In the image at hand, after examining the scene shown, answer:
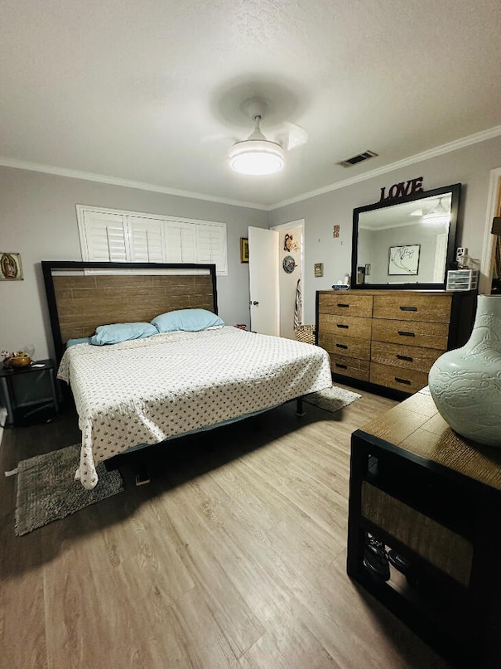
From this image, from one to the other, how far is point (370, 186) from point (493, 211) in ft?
4.27

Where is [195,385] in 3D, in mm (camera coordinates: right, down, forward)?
(-355, 328, 1821)

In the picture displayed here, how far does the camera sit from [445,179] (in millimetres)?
2714

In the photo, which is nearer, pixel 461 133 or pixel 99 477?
pixel 99 477

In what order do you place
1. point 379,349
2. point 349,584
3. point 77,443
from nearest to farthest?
1. point 349,584
2. point 77,443
3. point 379,349

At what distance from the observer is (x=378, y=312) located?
297 centimetres

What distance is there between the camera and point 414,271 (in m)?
3.01

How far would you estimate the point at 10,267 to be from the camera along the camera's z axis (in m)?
2.80

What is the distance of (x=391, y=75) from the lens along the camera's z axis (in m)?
1.68

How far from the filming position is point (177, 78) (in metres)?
1.68

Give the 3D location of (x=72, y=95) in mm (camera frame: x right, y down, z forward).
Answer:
(-1151, -1543, 1806)

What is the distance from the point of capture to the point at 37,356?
3.02 meters

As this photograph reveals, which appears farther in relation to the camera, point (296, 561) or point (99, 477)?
point (99, 477)

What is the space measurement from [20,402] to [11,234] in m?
1.66

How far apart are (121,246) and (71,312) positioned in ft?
3.16

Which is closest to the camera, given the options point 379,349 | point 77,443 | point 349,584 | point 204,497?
point 349,584

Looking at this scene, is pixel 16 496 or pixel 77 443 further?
pixel 77 443

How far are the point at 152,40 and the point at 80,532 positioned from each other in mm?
2560

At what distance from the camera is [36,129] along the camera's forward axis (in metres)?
2.19

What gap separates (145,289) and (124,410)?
2.30 m

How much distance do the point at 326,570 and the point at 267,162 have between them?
248 centimetres

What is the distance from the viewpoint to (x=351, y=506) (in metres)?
1.13

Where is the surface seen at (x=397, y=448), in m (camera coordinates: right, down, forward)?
(0.51, 0.39, 0.96)
